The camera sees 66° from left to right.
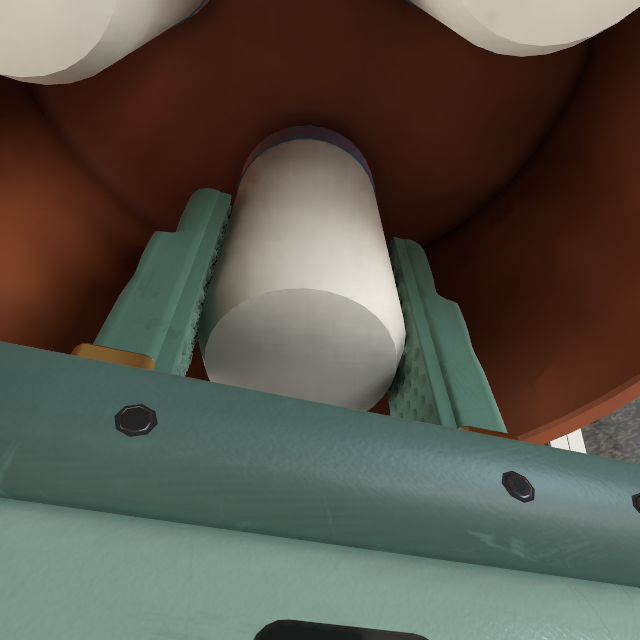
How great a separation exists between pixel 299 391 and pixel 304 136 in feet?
0.29

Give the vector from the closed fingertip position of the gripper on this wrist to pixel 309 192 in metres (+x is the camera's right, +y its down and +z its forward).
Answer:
(0.002, -0.009, -0.026)

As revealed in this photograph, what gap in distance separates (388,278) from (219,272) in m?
0.04

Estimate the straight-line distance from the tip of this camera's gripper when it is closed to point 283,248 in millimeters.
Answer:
49

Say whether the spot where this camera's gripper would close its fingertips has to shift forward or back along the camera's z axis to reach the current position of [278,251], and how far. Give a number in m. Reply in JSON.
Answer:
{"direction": "back", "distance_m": 0.049}

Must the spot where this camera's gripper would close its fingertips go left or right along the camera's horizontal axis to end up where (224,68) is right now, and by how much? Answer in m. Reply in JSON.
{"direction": "left", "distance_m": 0.030}

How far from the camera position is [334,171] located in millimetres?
140

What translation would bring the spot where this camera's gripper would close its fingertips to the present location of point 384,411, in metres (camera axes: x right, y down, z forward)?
(0.025, 0.052, 0.007)

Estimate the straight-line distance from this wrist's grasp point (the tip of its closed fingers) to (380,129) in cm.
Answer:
6.8

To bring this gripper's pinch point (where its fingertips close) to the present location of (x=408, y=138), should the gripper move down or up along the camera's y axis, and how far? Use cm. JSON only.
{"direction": "up", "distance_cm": 4.7}

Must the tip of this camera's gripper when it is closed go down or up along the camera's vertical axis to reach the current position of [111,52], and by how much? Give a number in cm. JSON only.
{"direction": "up", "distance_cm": 2.5}

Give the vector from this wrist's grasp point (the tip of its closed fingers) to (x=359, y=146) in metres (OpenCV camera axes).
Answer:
(0.020, -0.044, 0.042)

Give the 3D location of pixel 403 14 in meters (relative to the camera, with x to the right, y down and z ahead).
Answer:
(0.028, -0.102, 0.166)

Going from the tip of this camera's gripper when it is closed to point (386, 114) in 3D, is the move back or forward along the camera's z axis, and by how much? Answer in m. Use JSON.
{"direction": "forward", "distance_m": 0.034}

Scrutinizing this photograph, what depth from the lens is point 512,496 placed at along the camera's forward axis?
0.214 feet

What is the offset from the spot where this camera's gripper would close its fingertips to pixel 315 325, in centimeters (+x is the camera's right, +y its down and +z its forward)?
(0.3, 2.4, -5.3)

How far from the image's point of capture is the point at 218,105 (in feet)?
0.60

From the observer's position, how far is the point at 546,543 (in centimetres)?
6.1

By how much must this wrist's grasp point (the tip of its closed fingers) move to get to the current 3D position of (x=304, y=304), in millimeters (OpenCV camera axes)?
(1, 20, -54)

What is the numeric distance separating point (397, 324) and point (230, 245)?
44 mm
